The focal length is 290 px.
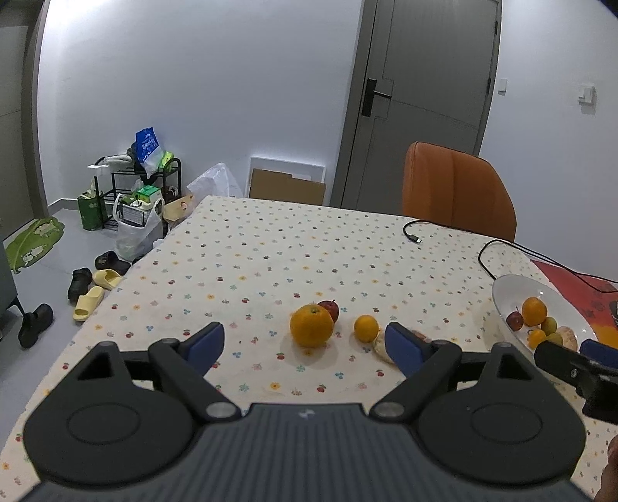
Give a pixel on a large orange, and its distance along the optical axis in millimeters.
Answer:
(311, 325), 244 millimeters

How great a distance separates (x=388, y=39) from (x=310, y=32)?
1.477 ft

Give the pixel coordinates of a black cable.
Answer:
[478,257]

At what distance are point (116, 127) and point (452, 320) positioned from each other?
86.43 inches

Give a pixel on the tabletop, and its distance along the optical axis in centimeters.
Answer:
(270, 263), 36.4 centimeters

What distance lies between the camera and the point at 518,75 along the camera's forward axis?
1.015m

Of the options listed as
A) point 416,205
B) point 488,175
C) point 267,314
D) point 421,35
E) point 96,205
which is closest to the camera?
point 267,314

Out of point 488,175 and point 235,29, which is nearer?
point 488,175

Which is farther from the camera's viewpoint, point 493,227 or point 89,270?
point 89,270

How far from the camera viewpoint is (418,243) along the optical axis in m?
0.475

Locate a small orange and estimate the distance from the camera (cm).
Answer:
[366, 328], 26.2 cm

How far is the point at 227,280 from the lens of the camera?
32.0 centimetres

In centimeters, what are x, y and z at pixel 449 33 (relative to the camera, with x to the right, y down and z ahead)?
(86.1, -135.2, 116.4)

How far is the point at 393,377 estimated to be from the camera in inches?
9.16

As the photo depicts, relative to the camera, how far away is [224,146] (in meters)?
1.630

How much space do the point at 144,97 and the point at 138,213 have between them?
32.07 inches

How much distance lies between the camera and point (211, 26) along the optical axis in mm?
1228

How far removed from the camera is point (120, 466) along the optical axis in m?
0.035

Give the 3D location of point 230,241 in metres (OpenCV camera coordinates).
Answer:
(-0.107, -0.025, 0.396)

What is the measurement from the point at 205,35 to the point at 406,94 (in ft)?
4.122

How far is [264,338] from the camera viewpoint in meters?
0.255

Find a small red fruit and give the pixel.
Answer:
[329,309]
